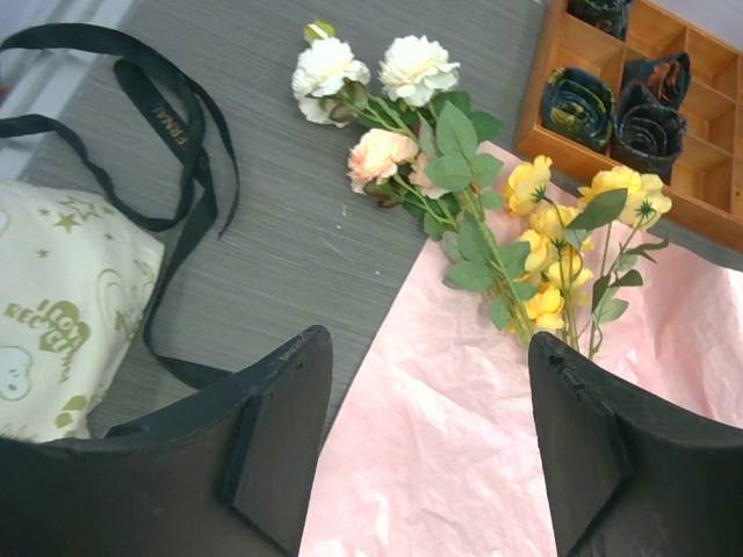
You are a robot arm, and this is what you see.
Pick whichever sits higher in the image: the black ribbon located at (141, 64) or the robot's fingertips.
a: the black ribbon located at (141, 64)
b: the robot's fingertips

a

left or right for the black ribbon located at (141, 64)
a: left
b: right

a

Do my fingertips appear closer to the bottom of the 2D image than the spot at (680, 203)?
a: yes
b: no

a

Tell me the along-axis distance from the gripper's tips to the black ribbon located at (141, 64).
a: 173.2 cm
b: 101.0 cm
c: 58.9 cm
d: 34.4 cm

d

